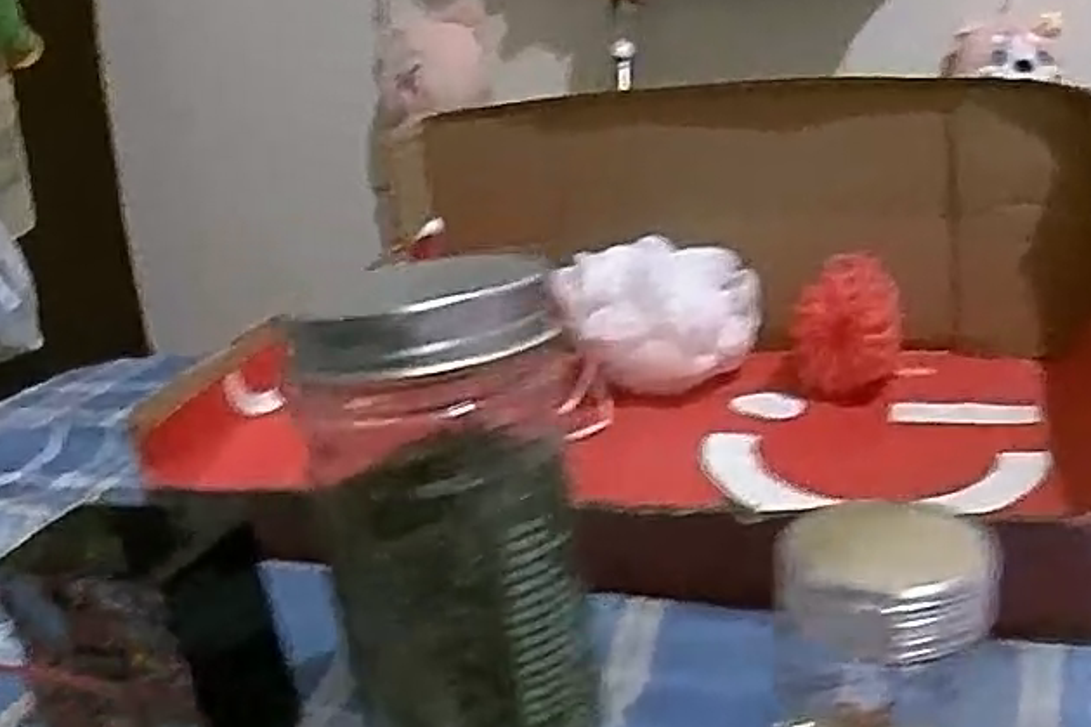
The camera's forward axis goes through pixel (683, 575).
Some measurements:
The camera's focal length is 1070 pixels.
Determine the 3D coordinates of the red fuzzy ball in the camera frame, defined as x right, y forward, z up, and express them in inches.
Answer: [2.9, 18.0, 3.3]
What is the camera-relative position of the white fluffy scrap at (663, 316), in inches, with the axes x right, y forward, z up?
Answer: [-0.2, 18.5, 3.5]
